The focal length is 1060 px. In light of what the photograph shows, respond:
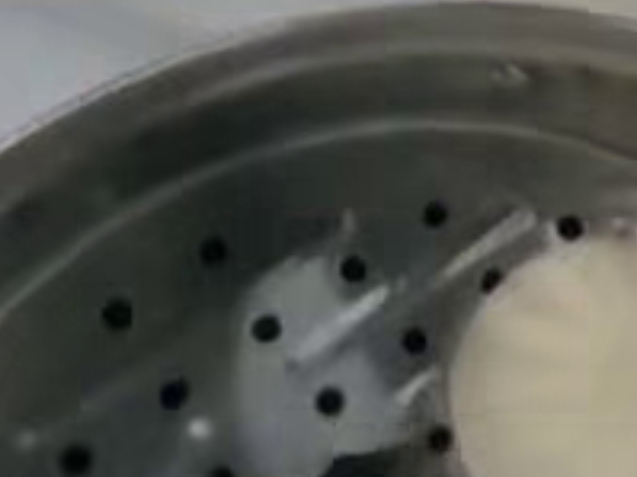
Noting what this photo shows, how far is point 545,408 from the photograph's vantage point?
0.783 ft

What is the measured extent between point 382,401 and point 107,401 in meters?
0.062

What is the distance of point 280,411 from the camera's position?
0.863 feet

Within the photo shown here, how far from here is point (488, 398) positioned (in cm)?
24.4

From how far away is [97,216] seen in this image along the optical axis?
10.02 inches

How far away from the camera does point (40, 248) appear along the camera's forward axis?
25.1 centimetres

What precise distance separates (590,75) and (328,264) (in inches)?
3.36

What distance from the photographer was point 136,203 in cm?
25.6

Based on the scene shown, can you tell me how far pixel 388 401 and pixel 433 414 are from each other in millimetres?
11

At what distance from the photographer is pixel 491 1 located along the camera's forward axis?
21.7 cm

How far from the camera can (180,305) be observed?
0.265 metres

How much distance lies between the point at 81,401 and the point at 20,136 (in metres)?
0.075

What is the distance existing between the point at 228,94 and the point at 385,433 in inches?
3.56

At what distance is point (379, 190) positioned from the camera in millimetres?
268

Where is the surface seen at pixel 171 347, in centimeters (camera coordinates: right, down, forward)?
(-3.2, 2.5, 26.4)

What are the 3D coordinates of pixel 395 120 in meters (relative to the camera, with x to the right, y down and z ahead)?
(0.019, -0.028, 0.255)

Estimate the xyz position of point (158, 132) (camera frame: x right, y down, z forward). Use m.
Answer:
(-0.031, -0.022, 0.233)
